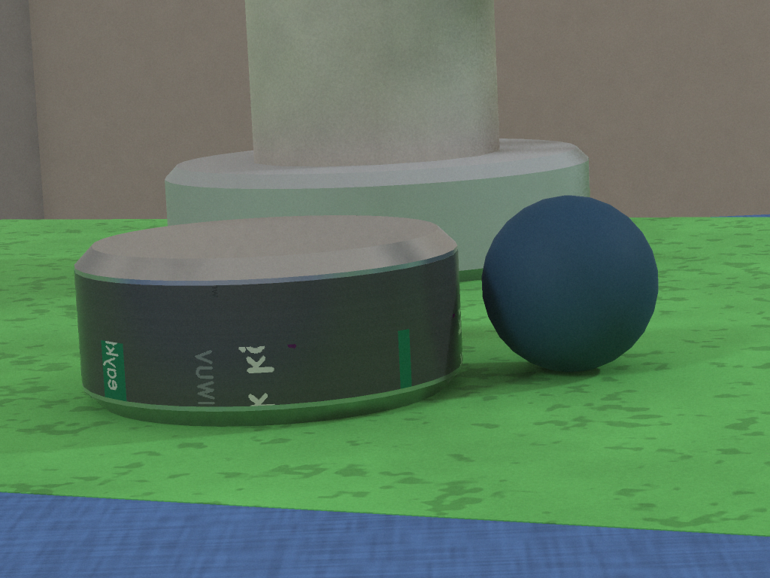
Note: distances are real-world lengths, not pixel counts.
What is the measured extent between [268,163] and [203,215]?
3.3 cm

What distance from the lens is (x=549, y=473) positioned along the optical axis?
14.31 inches

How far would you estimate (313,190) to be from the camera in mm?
603

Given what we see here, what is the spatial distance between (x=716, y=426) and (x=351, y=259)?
0.267 feet

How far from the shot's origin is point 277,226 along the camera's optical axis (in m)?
0.467

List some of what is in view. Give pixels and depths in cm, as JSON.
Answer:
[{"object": "ball", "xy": [570, 283], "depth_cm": 43.8}]

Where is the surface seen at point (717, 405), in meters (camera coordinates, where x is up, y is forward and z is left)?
(-0.024, 0.416, -0.068)

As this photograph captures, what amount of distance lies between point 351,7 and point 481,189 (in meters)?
0.070

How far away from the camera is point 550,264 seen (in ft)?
1.442

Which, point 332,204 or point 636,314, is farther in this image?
point 332,204

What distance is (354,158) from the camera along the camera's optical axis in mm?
629

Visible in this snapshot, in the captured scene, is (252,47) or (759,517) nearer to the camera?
(759,517)

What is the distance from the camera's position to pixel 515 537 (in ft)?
1.058

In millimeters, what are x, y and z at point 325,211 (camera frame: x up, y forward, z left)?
(23, 603, 18)

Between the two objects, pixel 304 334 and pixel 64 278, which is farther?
pixel 64 278

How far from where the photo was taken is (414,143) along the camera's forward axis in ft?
2.067

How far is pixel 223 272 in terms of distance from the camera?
410 mm

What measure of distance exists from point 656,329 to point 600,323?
74mm
